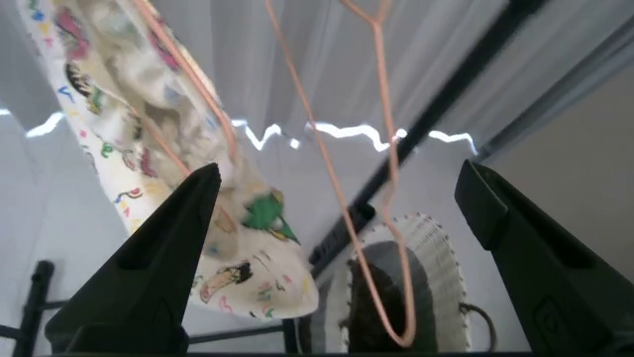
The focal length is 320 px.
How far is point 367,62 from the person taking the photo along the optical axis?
1.172 m

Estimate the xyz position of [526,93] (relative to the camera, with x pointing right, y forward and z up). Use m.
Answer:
(0.949, 1.421, 0.369)

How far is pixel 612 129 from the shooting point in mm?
1045

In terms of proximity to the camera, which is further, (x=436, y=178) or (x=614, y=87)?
(x=436, y=178)

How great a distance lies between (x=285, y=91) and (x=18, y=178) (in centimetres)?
95.3

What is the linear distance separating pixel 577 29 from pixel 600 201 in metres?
0.617

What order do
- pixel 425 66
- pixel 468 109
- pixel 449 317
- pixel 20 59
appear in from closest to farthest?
pixel 449 317, pixel 20 59, pixel 425 66, pixel 468 109

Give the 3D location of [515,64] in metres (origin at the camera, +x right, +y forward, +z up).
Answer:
(0.804, 1.269, 0.444)

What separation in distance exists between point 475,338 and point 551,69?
1.113 meters

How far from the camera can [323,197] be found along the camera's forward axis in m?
1.338

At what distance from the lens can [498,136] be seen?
1534mm

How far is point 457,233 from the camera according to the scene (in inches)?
55.88

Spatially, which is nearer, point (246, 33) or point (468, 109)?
point (246, 33)

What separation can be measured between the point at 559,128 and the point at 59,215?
1781mm

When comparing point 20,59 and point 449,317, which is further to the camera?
point 20,59

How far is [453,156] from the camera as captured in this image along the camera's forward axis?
163.5cm

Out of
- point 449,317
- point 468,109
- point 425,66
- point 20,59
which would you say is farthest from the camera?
point 468,109

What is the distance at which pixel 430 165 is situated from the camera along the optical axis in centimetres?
157.6

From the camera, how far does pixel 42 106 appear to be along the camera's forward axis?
3.666ft

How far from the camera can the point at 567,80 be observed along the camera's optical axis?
4.167 ft

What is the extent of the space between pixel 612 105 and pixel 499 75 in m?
0.393

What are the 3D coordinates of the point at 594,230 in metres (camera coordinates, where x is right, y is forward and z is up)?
(0.976, 1.101, -0.188)

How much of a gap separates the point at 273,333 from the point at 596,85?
4.500 ft
